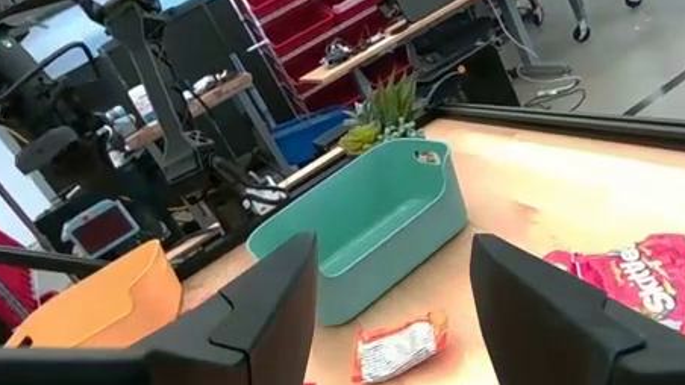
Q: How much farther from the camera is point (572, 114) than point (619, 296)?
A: Close to 0.24 m.
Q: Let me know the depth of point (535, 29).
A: Depth: 4.36 m.
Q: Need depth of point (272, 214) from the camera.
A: The camera is 0.79 m from point (272, 214).
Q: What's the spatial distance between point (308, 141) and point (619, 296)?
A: It comes to 2.98 m.
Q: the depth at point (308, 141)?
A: Depth: 3.22 m.
